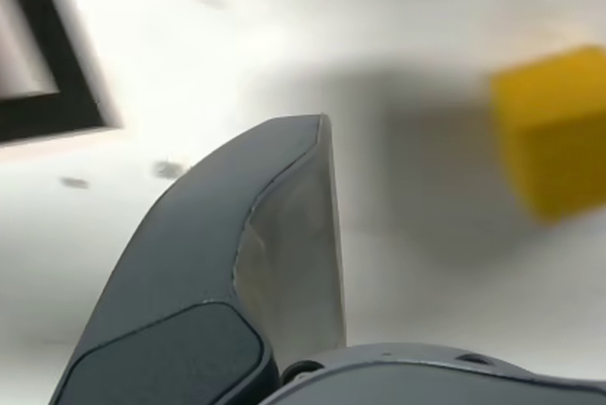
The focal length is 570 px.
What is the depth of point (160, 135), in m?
0.21
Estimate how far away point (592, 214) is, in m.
0.24
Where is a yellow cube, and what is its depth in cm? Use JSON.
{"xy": [571, 108], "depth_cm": 17.6}
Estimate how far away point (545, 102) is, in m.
0.18
